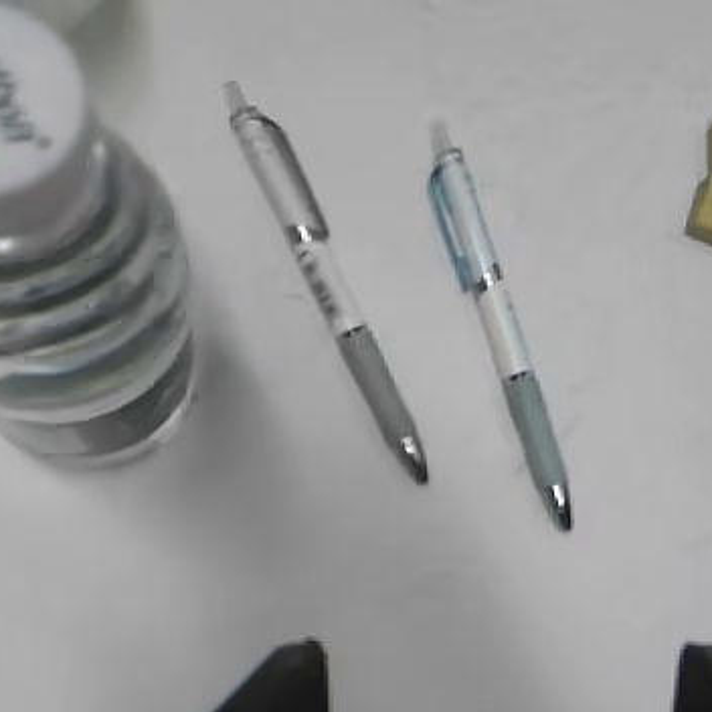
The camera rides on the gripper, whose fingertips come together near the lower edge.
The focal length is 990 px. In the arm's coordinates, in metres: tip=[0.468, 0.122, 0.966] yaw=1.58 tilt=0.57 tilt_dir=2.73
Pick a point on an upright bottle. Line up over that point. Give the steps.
Upright bottle: at (33, 263)
Spot straight below the gripper: (324, 636)
Offset right in the image: about -0.065 m
Offset up in the image: about 0.069 m
Image right, in the arm's axes = (cos(yaw), sin(yaw)) = (cos(1.58), sin(1.58)) = (-0.009, 1.000)
Image up, in the arm's axes = (-sin(yaw), cos(yaw)) = (-1.000, -0.009)
Move = offset right * image right + offset up * image up = -0.065 * (-0.009, 1.000) + 0.069 * (-1.000, -0.009) = (-0.068, -0.066) m
Goal = tip + move = (0.468, 0.122) + (-0.068, -0.066) = (0.400, 0.056) m
Length of the move = sqrt((-0.068)^2 + (-0.066)^2) = 0.095 m
Lined up to begin with (within 0.02 m)? 0.095 >= 0.02, so no
